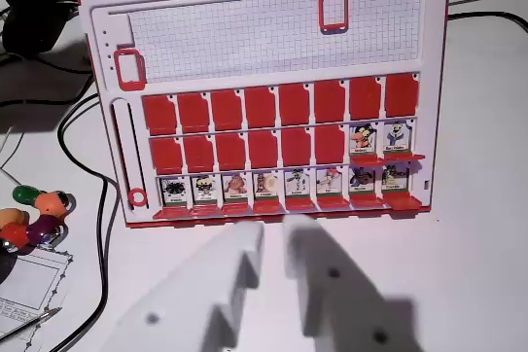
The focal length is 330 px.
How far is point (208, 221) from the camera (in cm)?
35.1
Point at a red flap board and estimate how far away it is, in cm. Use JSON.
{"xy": [159, 112], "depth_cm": 31.1}
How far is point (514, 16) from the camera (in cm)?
43.8
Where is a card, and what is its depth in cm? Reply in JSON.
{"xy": [361, 177], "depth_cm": 32.5}
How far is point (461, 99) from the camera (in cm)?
39.0
